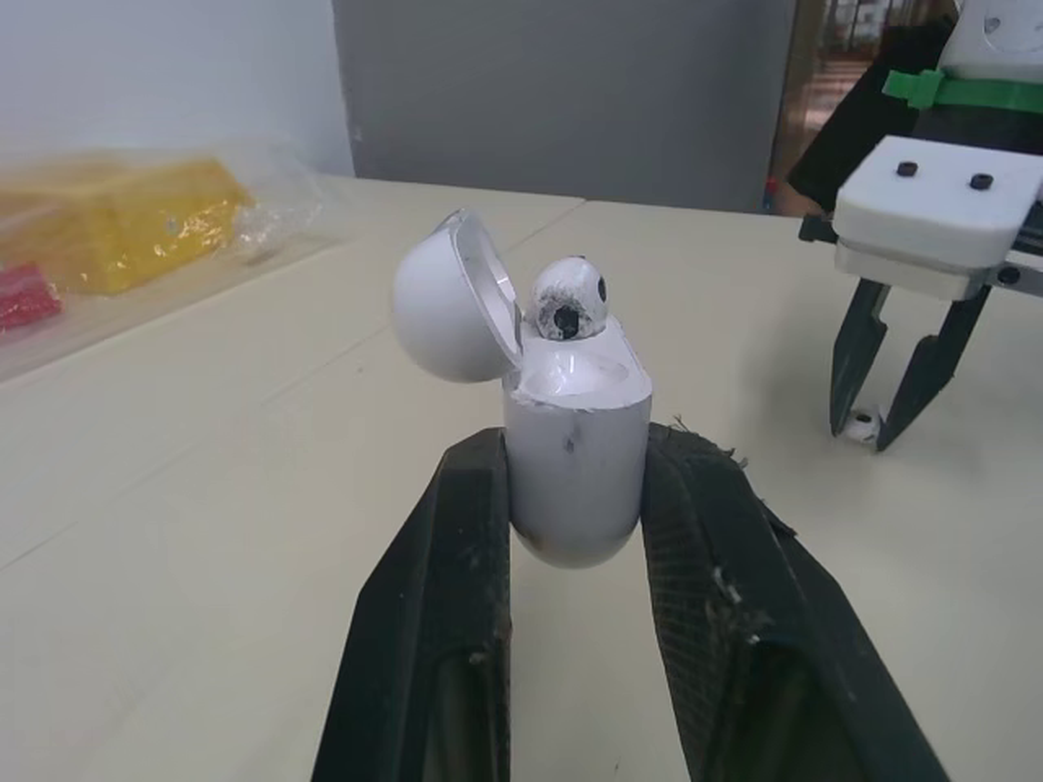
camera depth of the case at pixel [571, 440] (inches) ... 3.1
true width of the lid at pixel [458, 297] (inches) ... 0.7
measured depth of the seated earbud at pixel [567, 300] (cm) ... 8.4
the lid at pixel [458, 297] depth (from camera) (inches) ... 3.1
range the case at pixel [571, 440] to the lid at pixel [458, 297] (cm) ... 2.3
